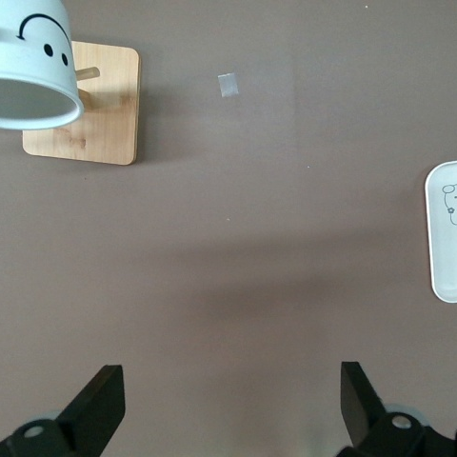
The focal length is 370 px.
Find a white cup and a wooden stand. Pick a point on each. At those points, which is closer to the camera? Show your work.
White cup: pixel (12, 67), depth ≈ 24.3 cm
Wooden stand: pixel (101, 137), depth ≈ 52.6 cm
Comparison: 24.3 < 52.6
Closer: white cup
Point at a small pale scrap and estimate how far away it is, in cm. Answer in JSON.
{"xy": [228, 85], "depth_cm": 52.1}
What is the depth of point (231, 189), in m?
0.548
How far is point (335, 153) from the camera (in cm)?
53.8
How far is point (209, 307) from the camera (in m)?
0.581
